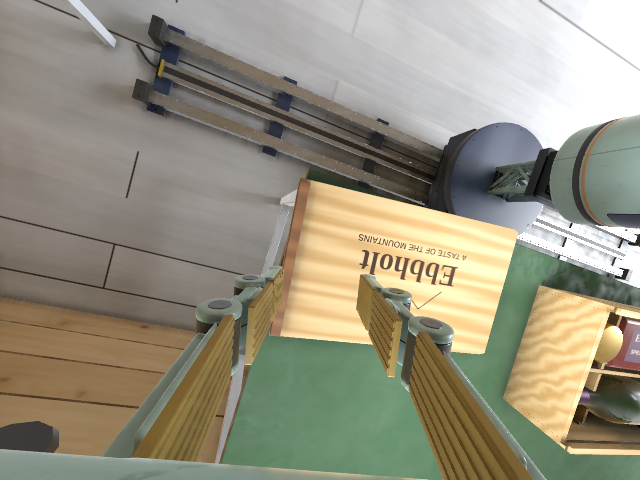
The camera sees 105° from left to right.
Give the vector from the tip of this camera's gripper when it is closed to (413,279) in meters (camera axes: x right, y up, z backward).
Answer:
(0.133, -0.011, -0.160)

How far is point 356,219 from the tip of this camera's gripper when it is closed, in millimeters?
156

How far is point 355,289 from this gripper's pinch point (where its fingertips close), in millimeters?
152

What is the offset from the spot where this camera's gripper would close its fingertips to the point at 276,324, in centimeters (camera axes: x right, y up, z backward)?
(-5.5, -6.1, -11.6)

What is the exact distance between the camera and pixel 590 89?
1.369m

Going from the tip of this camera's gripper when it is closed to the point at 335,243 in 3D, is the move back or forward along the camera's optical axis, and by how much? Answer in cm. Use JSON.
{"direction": "forward", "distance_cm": 12.9}

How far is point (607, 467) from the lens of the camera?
0.540 metres

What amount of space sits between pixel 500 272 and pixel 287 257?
1.091ft

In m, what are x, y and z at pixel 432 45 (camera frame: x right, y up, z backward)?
(0.524, 0.905, -1.152)

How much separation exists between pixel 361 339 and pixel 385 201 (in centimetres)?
19.5

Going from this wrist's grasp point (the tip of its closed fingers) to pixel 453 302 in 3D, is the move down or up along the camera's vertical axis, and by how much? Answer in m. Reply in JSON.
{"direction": "down", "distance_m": 0.049}

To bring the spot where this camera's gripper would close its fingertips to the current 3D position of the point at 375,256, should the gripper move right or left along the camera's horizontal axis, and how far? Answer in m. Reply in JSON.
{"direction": "right", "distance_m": 0.075}

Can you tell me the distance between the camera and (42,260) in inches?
37.34

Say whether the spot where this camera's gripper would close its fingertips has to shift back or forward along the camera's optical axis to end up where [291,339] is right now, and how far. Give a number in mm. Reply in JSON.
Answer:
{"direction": "forward", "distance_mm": 155}

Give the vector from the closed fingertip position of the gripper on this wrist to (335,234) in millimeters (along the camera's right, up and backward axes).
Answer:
(19, 53, -127)

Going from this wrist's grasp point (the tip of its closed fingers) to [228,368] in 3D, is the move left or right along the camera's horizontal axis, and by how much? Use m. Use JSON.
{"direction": "left", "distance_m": 0.042}

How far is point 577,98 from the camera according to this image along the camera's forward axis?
1.359 meters

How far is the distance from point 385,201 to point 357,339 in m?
0.196

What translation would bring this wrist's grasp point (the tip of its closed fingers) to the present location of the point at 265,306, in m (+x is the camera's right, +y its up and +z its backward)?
(-0.033, 0.006, 0.048)

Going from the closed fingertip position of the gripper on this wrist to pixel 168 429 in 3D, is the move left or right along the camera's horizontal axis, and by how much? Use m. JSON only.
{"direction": "left", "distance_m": 0.035}
